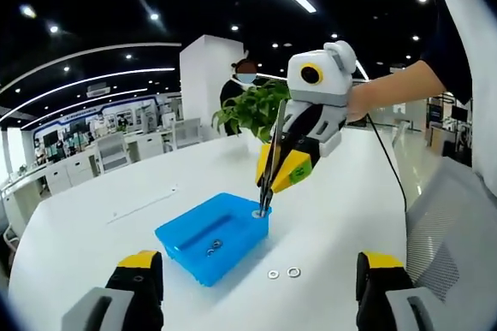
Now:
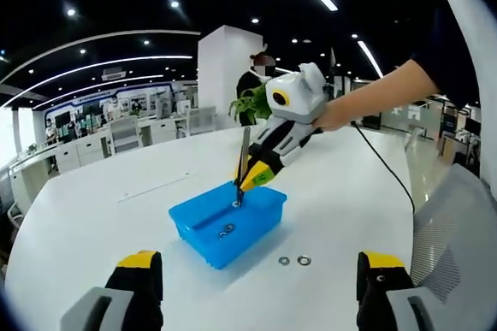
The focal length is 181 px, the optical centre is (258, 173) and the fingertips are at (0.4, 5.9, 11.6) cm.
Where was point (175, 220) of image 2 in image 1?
[162, 240]
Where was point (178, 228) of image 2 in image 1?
[165, 248]
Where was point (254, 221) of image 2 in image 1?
[242, 236]
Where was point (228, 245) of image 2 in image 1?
[217, 261]
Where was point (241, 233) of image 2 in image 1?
[229, 248]
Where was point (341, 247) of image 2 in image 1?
[332, 255]
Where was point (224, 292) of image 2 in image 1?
[215, 310]
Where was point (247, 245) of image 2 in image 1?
[236, 261]
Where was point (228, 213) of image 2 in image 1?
[215, 229]
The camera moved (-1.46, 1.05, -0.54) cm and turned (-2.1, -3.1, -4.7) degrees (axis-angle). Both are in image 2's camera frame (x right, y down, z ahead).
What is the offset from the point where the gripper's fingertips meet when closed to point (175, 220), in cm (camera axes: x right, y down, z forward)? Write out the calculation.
In image 1: (162, 240)
Lens distortion: too large to triangulate
Depth by eye: about 23.8 cm
Right of the camera: about -12.1 cm
Down from the camera: about 6.8 cm
Offset = (right, down, depth) - fingertips = (-12.1, 6.8, 23.8) - (0.4, 5.9, 11.6) = (-12.5, 0.9, 12.2) cm
Between the fingers? no
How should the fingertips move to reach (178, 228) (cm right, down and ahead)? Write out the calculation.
In image 1: (165, 248)
Lens distortion: too large to triangulate
Depth by eye: about 25.5 cm
Right of the camera: about -12.6 cm
Down from the camera: about 8.7 cm
Offset = (right, down, depth) - fingertips = (-12.6, 8.7, 25.5) - (0.4, 5.9, 11.6) = (-13.0, 2.8, 13.9) cm
Between the fingers? no
